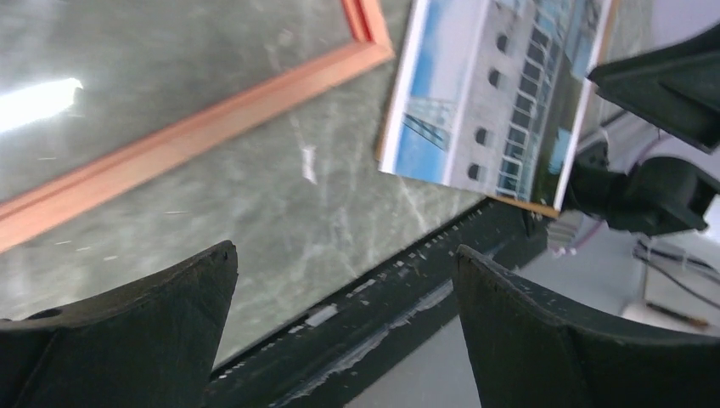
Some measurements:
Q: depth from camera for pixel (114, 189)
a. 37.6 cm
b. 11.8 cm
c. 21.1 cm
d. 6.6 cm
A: c
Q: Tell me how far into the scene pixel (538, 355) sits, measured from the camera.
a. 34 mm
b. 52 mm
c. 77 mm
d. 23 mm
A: c
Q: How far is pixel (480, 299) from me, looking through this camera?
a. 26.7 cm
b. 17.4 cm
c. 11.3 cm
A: c
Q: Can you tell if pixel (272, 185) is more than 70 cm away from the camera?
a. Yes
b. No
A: b
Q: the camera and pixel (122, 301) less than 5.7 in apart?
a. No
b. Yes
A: b
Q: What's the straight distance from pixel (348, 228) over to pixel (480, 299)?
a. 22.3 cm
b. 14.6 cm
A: a
